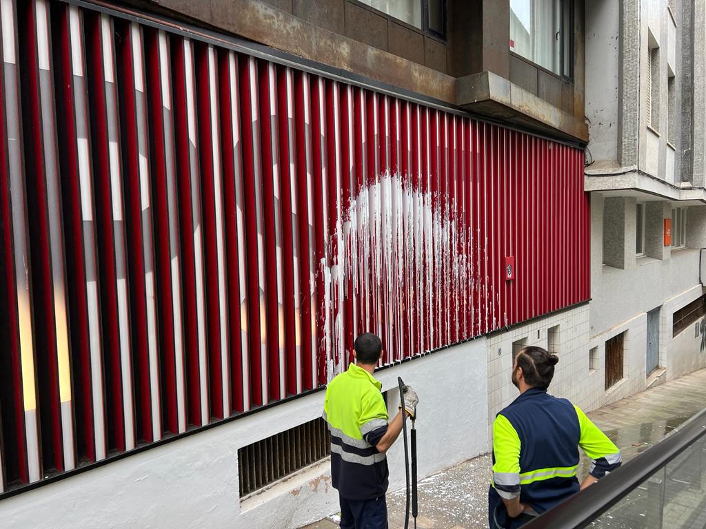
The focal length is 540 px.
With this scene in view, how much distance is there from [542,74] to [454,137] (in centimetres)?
294

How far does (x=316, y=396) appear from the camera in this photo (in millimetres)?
4824

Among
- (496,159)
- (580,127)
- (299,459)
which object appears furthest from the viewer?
(580,127)

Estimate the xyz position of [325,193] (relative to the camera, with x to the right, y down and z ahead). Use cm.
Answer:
(-25, -62, 478)

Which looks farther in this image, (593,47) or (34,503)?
(593,47)

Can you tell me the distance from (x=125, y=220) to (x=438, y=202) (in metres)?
3.62

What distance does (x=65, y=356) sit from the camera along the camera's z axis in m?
3.12

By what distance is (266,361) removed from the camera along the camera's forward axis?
171 inches

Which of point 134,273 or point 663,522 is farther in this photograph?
point 134,273

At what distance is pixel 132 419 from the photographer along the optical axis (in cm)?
345

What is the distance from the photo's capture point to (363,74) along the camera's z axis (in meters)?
5.17

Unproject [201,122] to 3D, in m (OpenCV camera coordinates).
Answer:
(-1.06, -1.00, 3.82)

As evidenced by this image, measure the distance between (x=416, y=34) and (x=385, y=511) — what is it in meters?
4.90

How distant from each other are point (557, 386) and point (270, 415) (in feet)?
20.2

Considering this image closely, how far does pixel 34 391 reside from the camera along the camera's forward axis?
2.98 m

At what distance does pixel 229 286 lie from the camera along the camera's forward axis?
4.06 metres

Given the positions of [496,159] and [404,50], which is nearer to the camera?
[404,50]

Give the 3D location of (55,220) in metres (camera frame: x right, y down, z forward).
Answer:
(-1.68, -0.25, 3.07)

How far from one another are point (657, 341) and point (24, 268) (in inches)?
623

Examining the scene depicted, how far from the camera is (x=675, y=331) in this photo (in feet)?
53.1

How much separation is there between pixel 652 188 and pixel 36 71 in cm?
1025

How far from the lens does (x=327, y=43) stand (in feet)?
15.7

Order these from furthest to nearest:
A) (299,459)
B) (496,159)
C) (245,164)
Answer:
(496,159) > (299,459) > (245,164)
